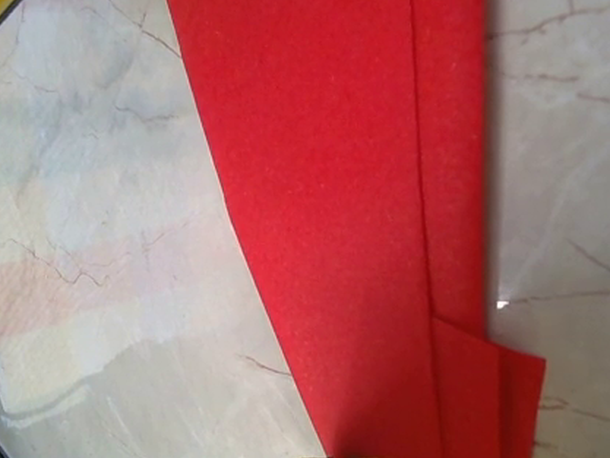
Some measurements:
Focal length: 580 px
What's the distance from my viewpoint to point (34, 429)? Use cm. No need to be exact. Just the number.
27

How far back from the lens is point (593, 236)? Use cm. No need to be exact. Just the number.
6

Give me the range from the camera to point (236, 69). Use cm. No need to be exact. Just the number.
9

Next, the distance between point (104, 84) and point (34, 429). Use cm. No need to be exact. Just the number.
21

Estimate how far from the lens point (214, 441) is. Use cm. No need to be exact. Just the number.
13

